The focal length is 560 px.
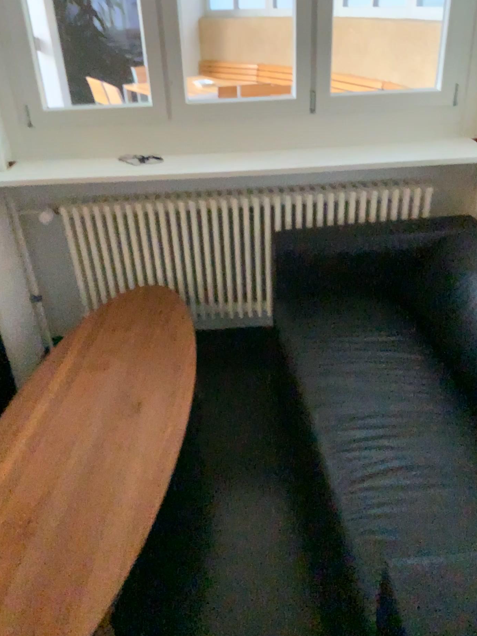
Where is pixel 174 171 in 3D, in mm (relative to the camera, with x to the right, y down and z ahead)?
(-267, -616, 2337)

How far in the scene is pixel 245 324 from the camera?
2762mm

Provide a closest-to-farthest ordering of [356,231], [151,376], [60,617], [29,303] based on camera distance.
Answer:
[60,617] < [151,376] < [356,231] < [29,303]

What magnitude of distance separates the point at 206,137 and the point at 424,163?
3.10ft

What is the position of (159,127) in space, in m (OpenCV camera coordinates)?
(-0.35, -0.85, 2.46)

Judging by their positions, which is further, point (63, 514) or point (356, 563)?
point (63, 514)

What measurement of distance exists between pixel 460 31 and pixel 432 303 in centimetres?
125

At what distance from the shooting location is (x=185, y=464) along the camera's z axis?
6.81 feet

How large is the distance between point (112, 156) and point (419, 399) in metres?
1.69

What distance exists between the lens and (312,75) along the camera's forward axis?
2.33 m

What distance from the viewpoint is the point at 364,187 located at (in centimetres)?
240

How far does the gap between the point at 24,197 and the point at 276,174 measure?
1091mm

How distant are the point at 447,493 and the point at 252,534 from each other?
2.26ft

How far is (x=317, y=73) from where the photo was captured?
2.32 meters

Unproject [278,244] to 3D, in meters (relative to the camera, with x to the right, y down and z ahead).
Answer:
(0.16, -0.29, 2.22)

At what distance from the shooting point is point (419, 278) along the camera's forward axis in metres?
2.23

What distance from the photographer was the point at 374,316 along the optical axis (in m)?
2.15

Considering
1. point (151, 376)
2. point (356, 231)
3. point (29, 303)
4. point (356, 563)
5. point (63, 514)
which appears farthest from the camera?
point (29, 303)

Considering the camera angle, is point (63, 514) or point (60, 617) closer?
point (60, 617)

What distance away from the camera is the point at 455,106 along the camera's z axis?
7.96ft

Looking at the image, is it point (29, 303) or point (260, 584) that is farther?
point (29, 303)

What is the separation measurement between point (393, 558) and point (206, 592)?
66cm

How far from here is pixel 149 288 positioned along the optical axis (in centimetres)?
249
